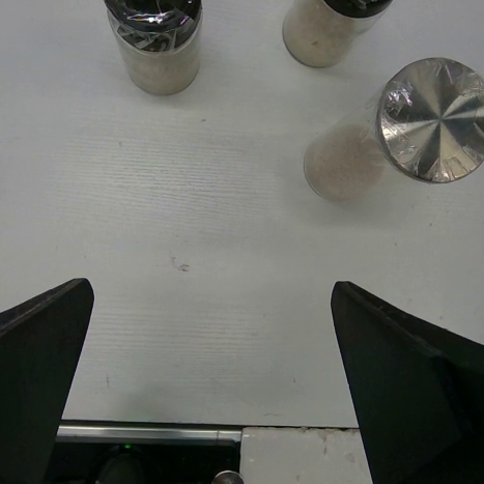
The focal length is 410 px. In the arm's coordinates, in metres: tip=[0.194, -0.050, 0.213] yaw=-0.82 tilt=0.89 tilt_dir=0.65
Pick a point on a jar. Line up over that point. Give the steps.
Jar: pixel (155, 20)
Going straight down, the gripper lands at: (193, 262)
Gap right in the picture ≈ -0.026 m
Gap up in the picture ≈ 0.148 m
Picture right, in the arm's axes = (cos(yaw), sin(yaw)) = (cos(-0.82), sin(-0.82)) = (0.682, -0.731)
Picture up, in the arm's axes = (-sin(yaw), cos(yaw)) = (0.731, 0.682)
Move = gap right × picture right + gap up × picture up = -0.026 × (0.682, -0.731) + 0.148 × (0.731, 0.682) = (0.090, 0.120) m
Goal = tip + move = (0.194, -0.050) + (0.090, 0.120) = (0.284, 0.070) m
Length of the move = √(0.090² + 0.120²) = 0.150 m
Lined up already (within 0.02 m)? 0.150 ≥ 0.02, so no
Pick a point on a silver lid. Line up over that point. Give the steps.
Silver lid: pixel (436, 106)
Going straight down, the gripper lands at: (193, 262)
Gap right in the picture ≈ 0.123 m
Gap up in the picture ≈ 0.089 m
Picture right, in the arm's axes = (cos(yaw), sin(yaw)) = (cos(-0.82), sin(-0.82)) = (0.682, -0.731)
Picture up, in the arm's axes = (-sin(yaw), cos(yaw)) = (0.731, 0.682)
Move = gap right × picture right + gap up × picture up = 0.123 × (0.682, -0.731) + 0.089 × (0.731, 0.682) = (0.149, -0.029) m
Goal = tip + move = (0.194, -0.050) + (0.149, -0.029) = (0.343, -0.079) m
Length of the move = √(0.149² + (-0.029)²) = 0.152 m
Lined up already (within 0.02 m)? 0.152 ≥ 0.02, so no
